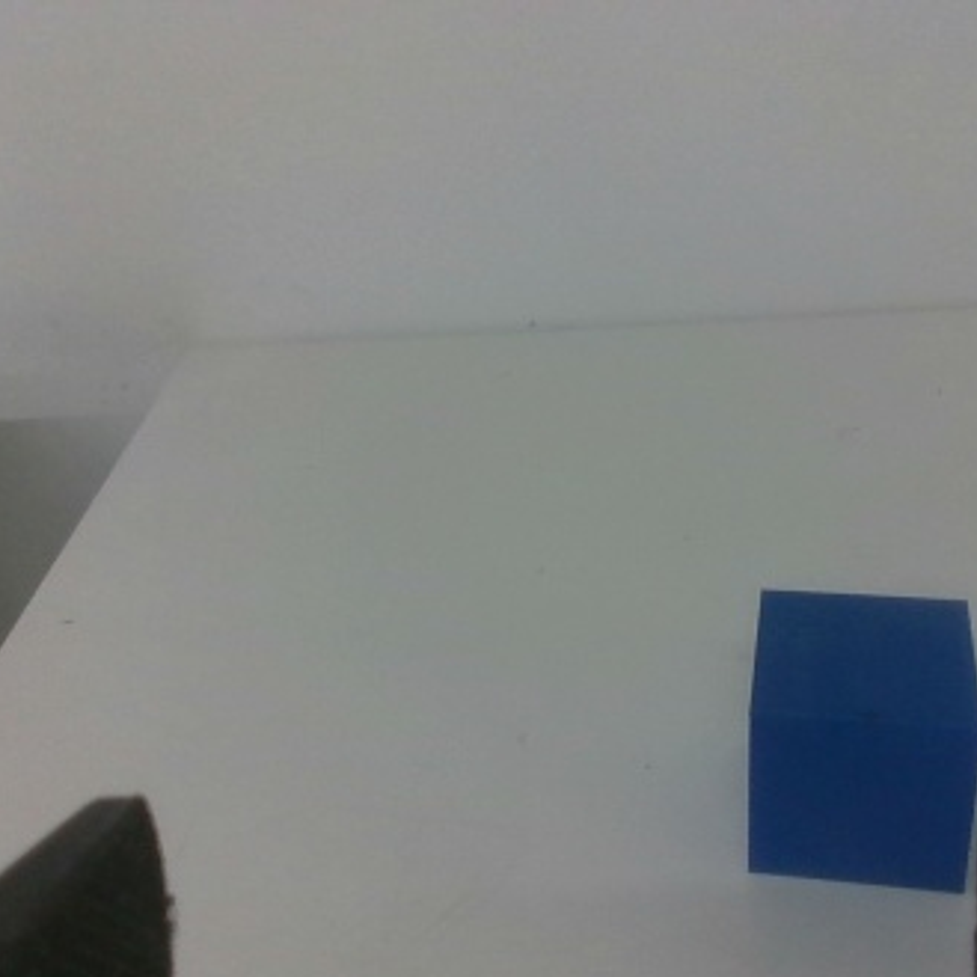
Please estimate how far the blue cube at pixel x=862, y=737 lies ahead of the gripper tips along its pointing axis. Close to 16.5 cm.
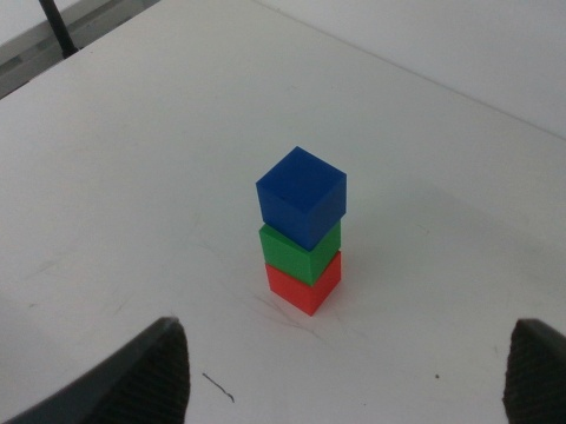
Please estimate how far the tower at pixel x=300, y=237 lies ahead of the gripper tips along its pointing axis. Close to 28.3 cm.
